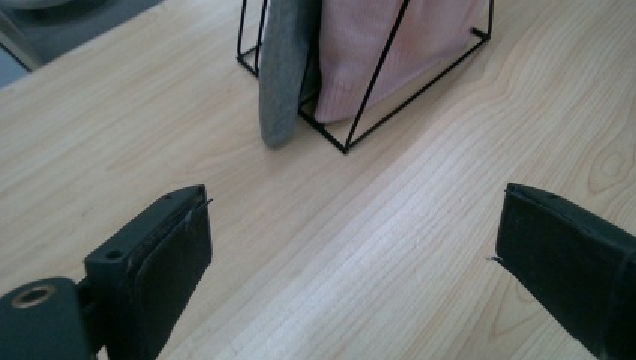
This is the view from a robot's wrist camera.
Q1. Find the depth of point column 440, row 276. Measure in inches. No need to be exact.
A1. About 8 in.

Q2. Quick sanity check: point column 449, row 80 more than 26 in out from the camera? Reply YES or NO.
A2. NO.

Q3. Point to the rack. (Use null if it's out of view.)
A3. column 345, row 149

